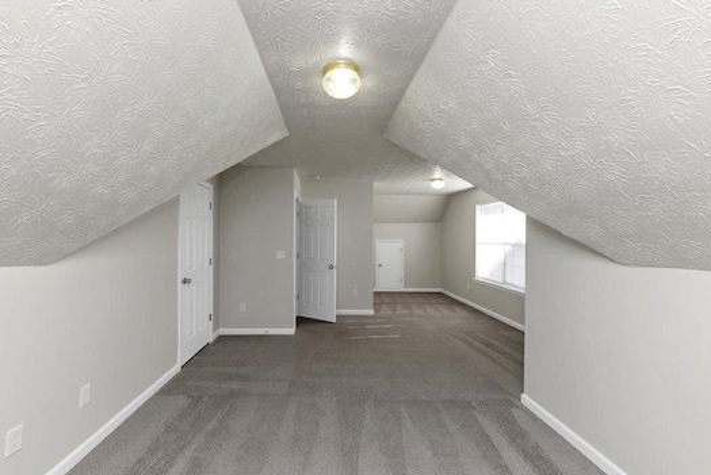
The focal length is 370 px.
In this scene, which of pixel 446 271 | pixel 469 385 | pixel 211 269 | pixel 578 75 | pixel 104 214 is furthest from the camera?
pixel 446 271

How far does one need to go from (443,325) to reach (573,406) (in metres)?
3.23

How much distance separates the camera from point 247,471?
204 centimetres

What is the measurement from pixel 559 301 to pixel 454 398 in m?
1.13

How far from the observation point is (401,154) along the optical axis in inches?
168

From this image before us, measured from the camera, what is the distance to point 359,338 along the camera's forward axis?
4.85m

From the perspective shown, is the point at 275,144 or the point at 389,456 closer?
the point at 389,456

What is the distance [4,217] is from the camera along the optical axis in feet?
4.32

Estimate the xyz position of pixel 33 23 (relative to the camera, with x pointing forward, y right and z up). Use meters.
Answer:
(0.86, -0.79, 0.52)

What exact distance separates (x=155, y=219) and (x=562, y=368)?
10.5 ft

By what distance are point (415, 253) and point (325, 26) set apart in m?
7.94

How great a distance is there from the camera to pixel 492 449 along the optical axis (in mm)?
2330

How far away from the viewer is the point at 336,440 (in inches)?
93.5

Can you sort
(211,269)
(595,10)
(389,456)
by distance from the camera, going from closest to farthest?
(595,10), (389,456), (211,269)

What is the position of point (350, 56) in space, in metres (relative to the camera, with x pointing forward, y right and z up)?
(1.94, -0.03, 0.95)

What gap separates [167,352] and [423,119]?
289 centimetres

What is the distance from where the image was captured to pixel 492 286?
640 cm

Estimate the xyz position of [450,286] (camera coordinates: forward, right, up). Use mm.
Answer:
(8517, 2124, -1097)

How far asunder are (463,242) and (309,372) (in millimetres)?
5101

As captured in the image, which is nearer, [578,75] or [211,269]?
[578,75]

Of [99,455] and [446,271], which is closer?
[99,455]

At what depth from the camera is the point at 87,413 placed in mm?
2161

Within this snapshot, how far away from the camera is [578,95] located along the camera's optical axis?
1313mm
